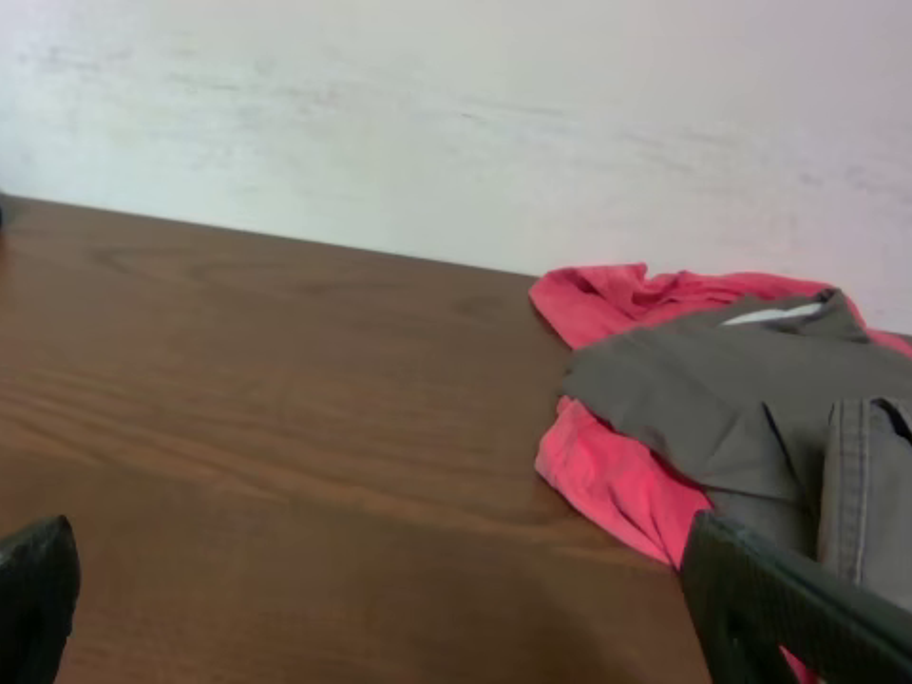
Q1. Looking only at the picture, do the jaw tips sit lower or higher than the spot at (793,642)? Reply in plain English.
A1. In the picture, the jaw tips appear higher than the spot at (793,642).

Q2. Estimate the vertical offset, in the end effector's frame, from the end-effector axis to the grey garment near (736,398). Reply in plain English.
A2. For the arm to point straight at the grey garment near (736,398), its up/down shift in the gripper's frame is 11.6 cm down.

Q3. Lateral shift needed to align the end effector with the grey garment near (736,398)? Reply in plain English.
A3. About 21.9 cm right, I think.

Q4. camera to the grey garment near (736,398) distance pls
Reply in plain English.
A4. The camera is 37.3 cm from the grey garment near (736,398).

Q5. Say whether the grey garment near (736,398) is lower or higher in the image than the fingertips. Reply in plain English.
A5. In the image, the grey garment near (736,398) appears higher than the fingertips.

